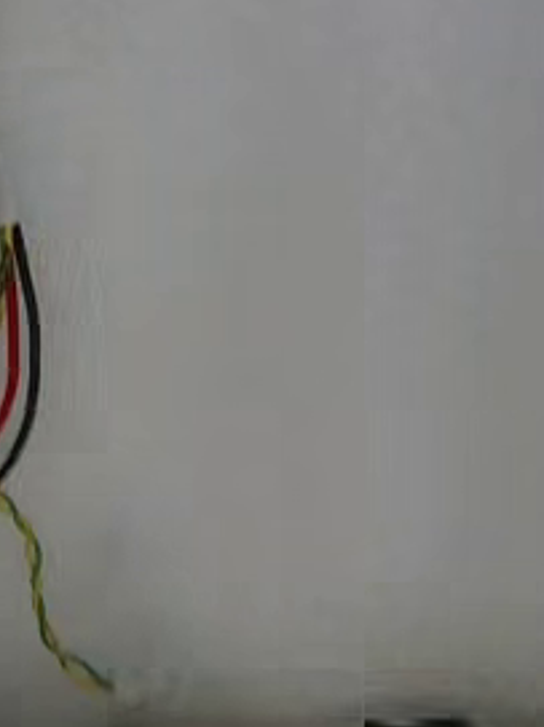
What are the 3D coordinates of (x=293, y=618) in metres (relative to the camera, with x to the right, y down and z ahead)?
(0.004, 0.050, 0.218)

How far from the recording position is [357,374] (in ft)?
0.651

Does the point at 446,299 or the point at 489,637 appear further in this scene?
the point at 489,637

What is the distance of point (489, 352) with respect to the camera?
20.2 centimetres

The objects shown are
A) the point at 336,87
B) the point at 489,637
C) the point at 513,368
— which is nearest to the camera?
the point at 336,87

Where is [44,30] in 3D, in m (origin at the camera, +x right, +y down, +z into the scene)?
(-0.036, -0.053, 0.163)

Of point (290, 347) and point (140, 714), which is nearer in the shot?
point (290, 347)

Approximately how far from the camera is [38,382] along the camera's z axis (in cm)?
18.8

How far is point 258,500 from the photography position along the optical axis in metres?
0.206

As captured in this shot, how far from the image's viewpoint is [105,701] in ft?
0.717

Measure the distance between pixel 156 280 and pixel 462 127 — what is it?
58 millimetres

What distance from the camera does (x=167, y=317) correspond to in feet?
0.614

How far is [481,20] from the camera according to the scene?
0.578ft

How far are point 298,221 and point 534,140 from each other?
0.043 m

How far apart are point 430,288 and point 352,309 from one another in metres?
0.014

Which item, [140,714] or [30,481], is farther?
[140,714]

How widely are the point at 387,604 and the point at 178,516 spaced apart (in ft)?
0.154

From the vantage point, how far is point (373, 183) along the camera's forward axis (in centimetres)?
18.4

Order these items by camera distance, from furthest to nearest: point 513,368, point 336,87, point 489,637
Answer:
point 489,637, point 513,368, point 336,87

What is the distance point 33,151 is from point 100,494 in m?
0.066

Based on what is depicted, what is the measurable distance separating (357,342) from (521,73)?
0.178 ft

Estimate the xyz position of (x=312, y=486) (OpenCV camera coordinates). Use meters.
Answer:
(0.007, 0.023, 0.206)

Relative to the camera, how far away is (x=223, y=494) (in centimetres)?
20.4
